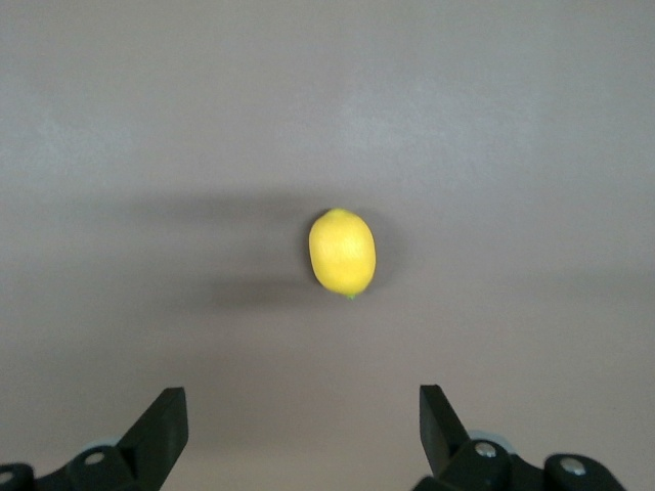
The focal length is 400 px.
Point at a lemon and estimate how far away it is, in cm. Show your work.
Location: (342, 246)
Edge pixels: (342, 209), (342, 294)
Apparent span = 294 − 209 = 85 px
True span ≈ 7.7 cm
Depth = focal length × true span / apparent span = 400 × 7.7 / 85 = 36.2 cm
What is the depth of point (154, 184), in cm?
37.5
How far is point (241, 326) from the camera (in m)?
0.409
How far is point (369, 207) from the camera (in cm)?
38.2
